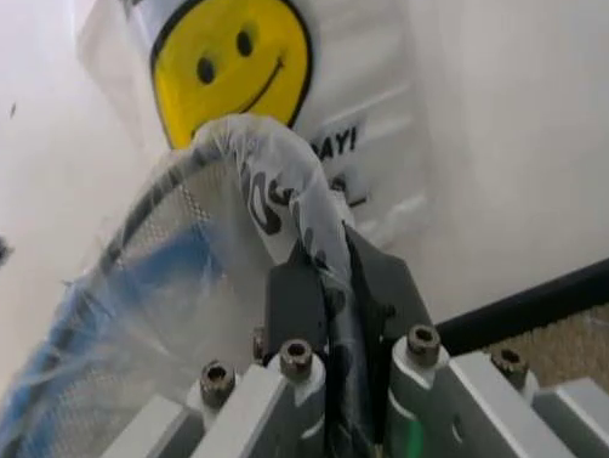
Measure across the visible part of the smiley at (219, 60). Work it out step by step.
Physical size: about 13.5 cm
Opposite edges: (152, 75), (310, 42)
Size in pixels = sqrt((310 - 152)^2 + (75 - 42)^2) = 161 px
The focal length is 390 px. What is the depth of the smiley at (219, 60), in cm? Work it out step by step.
Depth = focal length * physical size / size in pixels = 390 * 13.5 / 161 = 32.7 cm
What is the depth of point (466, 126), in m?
0.385
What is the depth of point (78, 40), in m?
0.352
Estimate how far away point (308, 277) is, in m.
0.112
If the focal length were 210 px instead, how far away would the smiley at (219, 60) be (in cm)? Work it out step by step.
Depth = focal length * physical size / size in pixels = 210 * 13.5 / 161 = 17.6 cm
